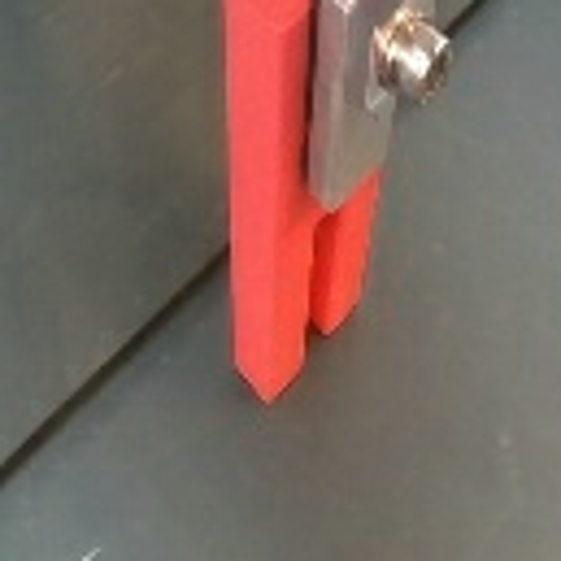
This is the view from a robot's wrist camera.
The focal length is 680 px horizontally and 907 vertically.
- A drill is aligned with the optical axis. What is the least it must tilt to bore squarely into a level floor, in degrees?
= 36
